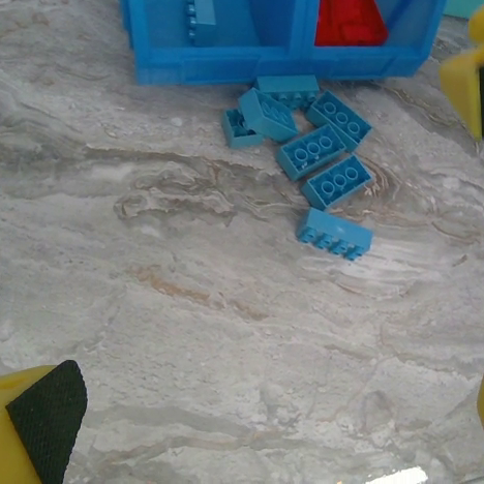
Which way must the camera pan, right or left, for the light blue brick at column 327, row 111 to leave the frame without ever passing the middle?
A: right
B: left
B
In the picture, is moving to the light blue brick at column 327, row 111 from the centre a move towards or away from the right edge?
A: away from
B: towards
B
